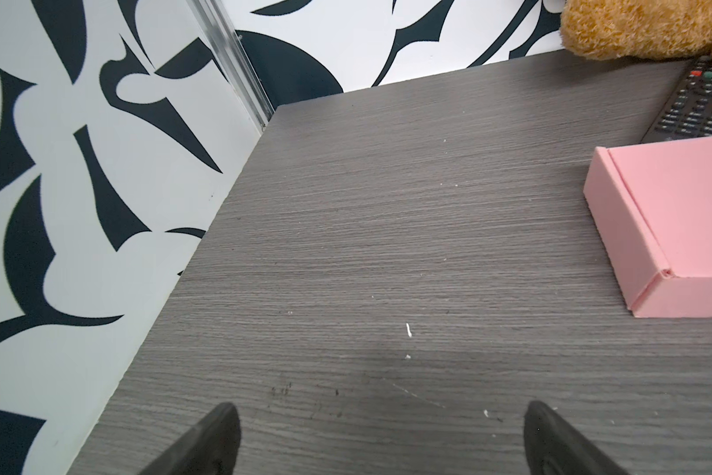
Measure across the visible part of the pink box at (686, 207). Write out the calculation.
Real span ≈ 11.2 cm
Edge pixels: (686, 139), (686, 317)
Span in pixels = 317 - 139 = 178 px
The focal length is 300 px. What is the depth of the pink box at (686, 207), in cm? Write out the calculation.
Depth = focal length * real span / span in pixels = 300 * 11.2 / 178 = 18.9 cm
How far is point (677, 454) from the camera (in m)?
0.143
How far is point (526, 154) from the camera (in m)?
0.291
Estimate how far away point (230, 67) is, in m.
0.483
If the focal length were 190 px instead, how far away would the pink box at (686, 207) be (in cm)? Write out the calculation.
Depth = focal length * real span / span in pixels = 190 * 11.2 / 178 = 12.0 cm
